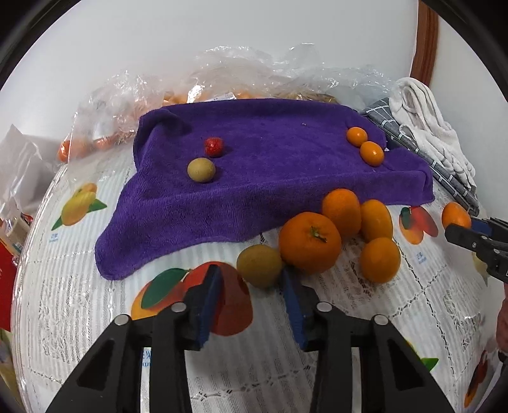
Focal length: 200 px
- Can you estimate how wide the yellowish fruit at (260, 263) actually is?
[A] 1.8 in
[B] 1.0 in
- B
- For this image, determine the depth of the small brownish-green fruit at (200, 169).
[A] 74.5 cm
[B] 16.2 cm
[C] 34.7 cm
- B
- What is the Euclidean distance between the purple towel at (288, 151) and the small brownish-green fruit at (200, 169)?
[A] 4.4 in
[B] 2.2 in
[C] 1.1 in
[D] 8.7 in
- A
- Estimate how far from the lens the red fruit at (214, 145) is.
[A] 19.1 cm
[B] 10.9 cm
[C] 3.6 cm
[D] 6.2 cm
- A
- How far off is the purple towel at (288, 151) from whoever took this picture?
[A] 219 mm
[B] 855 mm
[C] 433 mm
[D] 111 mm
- A
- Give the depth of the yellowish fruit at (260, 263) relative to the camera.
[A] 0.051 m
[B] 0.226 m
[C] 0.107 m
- C
